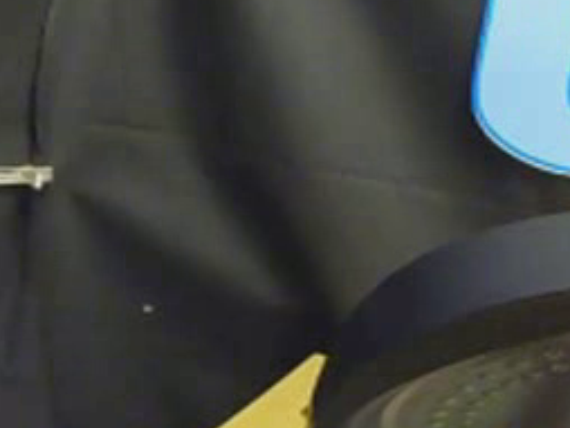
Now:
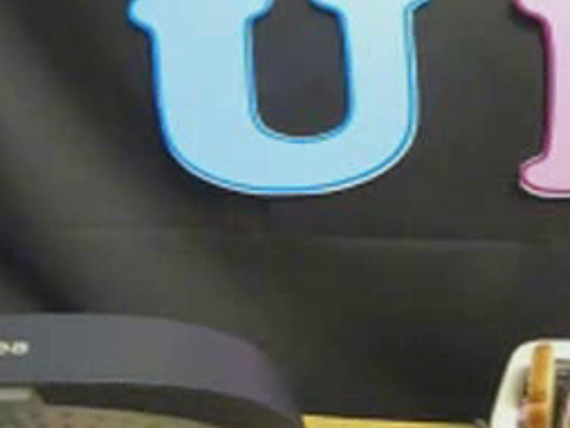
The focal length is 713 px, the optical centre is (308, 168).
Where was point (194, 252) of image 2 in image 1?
[455, 218]
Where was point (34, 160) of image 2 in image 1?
[326, 97]
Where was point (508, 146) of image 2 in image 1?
out of view
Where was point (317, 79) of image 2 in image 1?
out of view
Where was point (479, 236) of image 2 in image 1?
out of view
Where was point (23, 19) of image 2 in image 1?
out of view
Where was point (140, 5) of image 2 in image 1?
out of view
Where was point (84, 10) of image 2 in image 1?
out of view
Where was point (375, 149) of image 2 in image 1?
out of view
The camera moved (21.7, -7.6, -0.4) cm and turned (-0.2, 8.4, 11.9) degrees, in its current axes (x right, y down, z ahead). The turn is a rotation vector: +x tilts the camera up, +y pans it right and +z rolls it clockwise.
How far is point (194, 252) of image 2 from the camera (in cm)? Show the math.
Match in image 1: (455, 218)
Lens distortion: too large to triangulate
Depth ≈ 82.5 cm
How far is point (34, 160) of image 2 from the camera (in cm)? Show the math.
Match in image 1: (326, 97)
Lens distortion: too large to triangulate
Depth ≈ 83.6 cm
